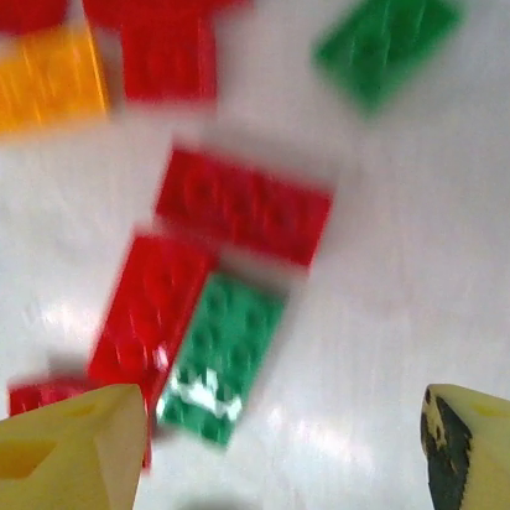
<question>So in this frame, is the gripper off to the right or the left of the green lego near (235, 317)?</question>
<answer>Right</answer>
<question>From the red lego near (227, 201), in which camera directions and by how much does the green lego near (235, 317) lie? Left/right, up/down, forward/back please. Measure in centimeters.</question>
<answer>Right 0.3cm, then down 4.5cm, then forward 0.7cm</answer>
